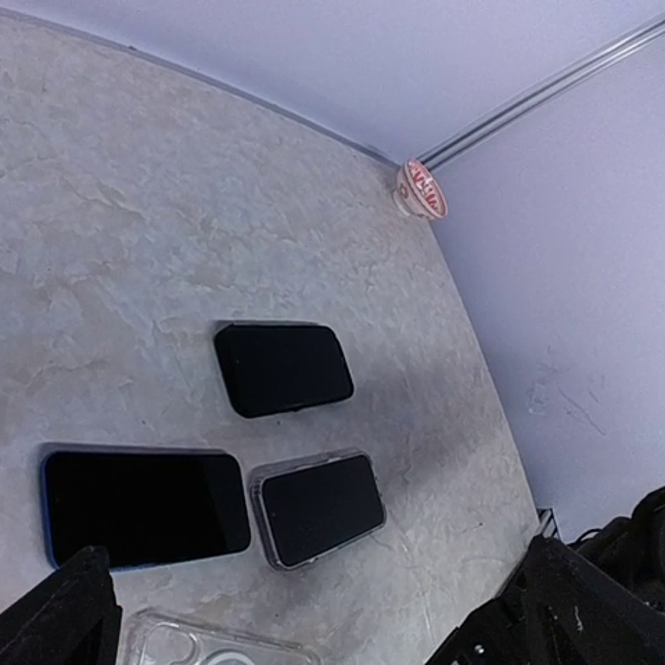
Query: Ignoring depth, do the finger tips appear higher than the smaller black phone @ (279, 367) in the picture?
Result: No.
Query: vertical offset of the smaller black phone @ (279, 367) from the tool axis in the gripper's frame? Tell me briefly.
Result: Move 121 mm down.
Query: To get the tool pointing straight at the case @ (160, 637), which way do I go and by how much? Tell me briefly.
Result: It needs 94 mm left and 187 mm down.
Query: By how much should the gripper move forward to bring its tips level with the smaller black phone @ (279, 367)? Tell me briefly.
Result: The smaller black phone @ (279, 367) is 296 mm ahead.
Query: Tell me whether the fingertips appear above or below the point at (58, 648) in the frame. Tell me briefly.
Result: The fingertips appear above the point at (58, 648) in the frame.
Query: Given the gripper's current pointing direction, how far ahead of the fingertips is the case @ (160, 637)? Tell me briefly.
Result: Close to 79 mm.
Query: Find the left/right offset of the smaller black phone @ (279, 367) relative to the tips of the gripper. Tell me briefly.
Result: It comes to 29 mm left.
